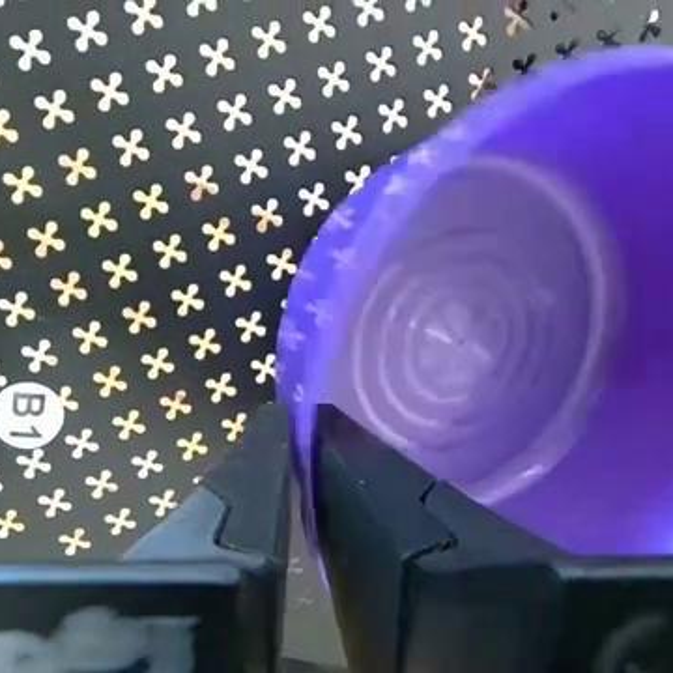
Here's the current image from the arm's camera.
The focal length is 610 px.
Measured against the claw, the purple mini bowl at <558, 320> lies right.
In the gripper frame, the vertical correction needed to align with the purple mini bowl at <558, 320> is 0.6 centimeters up.
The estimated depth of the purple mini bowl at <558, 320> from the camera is 15.0 centimeters.
